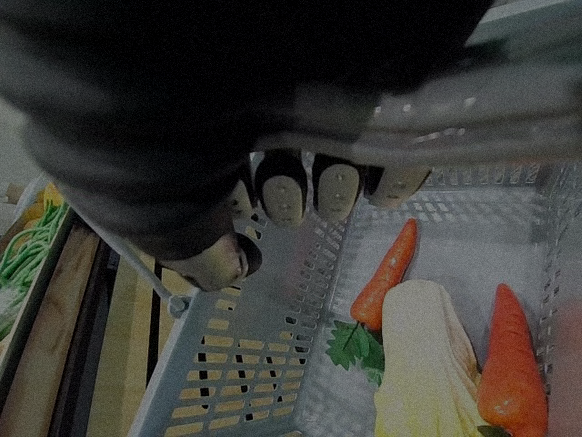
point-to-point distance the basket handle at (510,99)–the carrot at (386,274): 10 in
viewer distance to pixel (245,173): 3 in
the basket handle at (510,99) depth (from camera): 2 in
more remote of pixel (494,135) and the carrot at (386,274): the carrot at (386,274)
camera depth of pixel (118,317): 17 in
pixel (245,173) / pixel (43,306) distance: 17 in
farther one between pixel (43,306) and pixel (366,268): pixel (43,306)
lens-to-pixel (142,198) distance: 2 in
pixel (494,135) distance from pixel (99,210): 3 in
